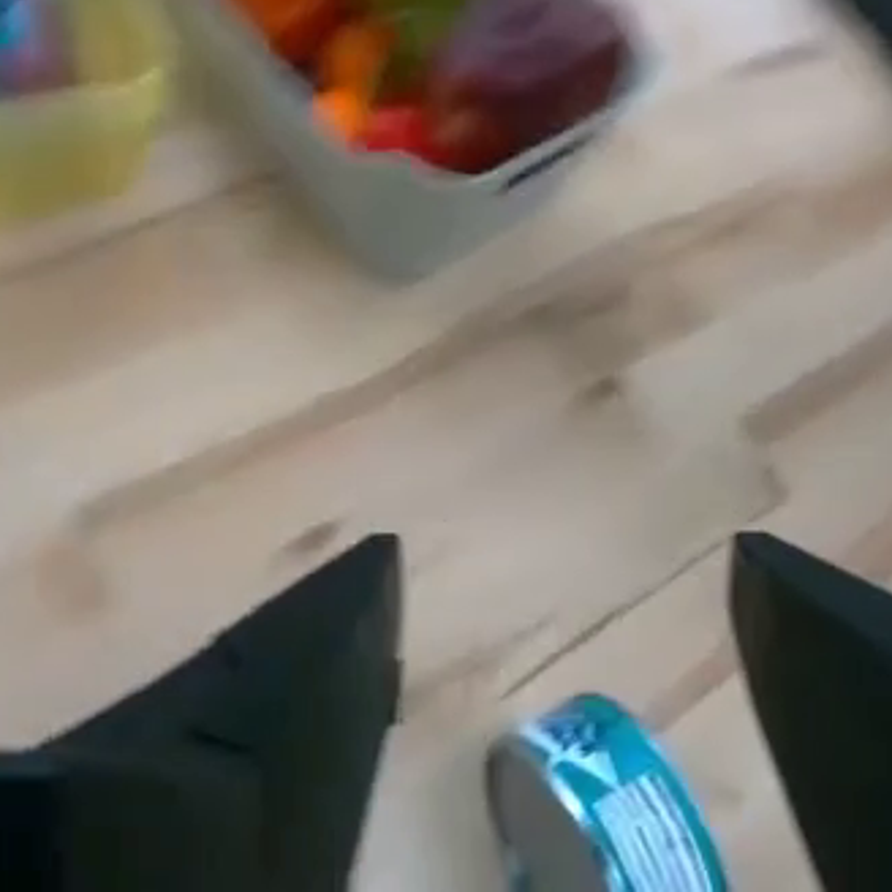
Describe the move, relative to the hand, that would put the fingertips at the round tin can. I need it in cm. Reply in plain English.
1.7 cm right, 12.3 cm down and 8.3 cm forward in the gripper frame.
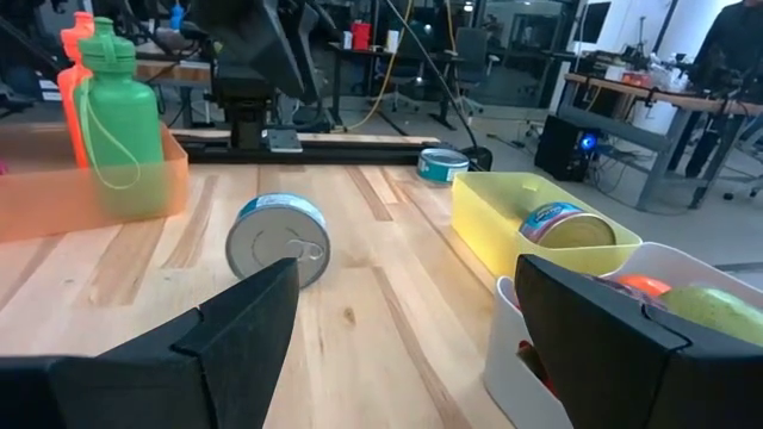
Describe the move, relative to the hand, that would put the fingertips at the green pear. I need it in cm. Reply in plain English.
17.6 cm right, 7.1 cm down and 9.0 cm forward in the gripper frame.
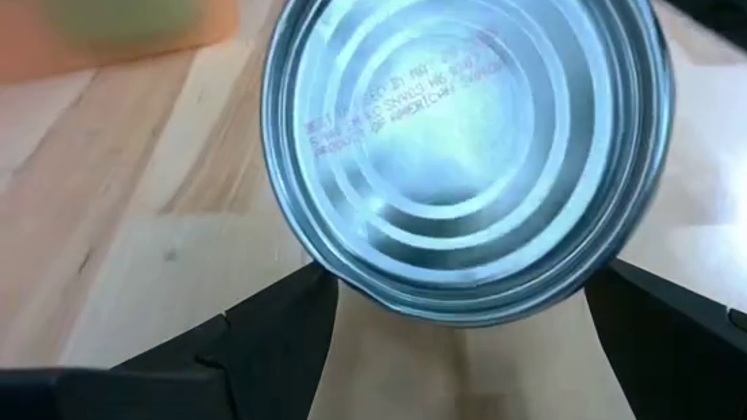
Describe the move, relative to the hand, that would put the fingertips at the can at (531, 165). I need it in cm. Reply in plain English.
1.2 cm right, 2.9 cm up and 0.2 cm back in the gripper frame.
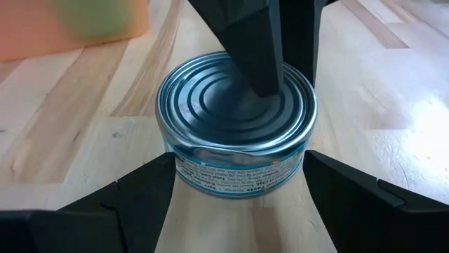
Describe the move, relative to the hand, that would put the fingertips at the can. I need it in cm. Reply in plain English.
0.5 cm left, 1.7 cm up and 0.4 cm back in the gripper frame.
